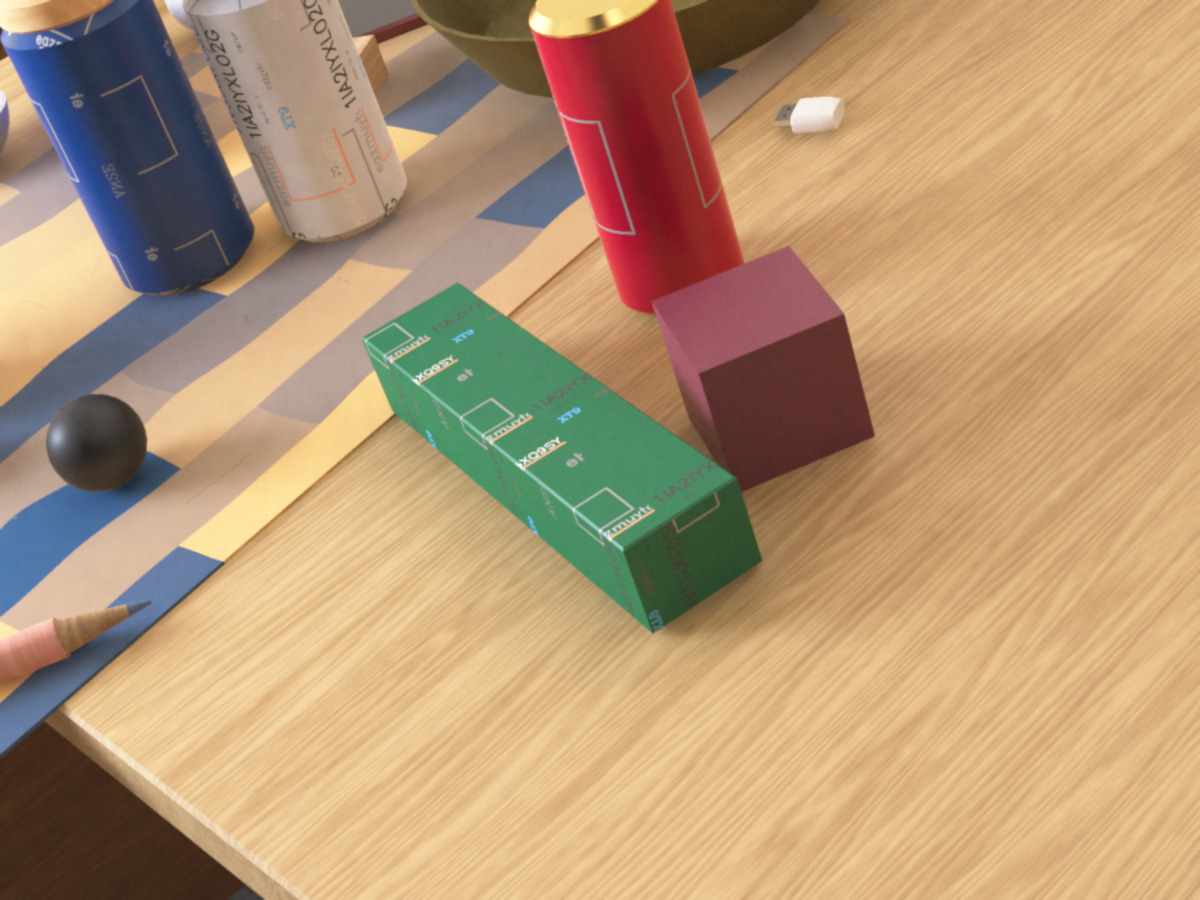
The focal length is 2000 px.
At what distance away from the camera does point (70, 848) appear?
5.497ft

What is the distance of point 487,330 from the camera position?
75.8 centimetres

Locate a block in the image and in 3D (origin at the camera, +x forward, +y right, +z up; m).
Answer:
[765,367], at (0.677, 0.056, 0.028)

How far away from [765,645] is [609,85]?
8.89 inches

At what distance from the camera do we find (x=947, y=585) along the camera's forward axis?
63.5 cm

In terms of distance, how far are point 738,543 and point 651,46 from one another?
196 millimetres

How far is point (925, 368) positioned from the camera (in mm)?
729

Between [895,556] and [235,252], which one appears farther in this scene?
[235,252]

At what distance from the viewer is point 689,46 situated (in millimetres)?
942

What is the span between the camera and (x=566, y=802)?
60.7 cm

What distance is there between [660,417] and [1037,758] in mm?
232

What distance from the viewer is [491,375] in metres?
0.733

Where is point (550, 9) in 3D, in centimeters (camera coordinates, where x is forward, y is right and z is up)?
(74.0, -1.8, 16.3)

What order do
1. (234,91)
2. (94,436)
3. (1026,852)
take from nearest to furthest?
(1026,852)
(94,436)
(234,91)

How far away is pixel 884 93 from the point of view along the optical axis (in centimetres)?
89.9

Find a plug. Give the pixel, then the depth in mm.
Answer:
(811, 115), 882 mm

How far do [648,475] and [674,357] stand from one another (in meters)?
0.071

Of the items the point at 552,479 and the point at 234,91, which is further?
the point at 234,91

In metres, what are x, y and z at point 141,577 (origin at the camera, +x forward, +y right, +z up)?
(0.761, -0.175, -0.049)
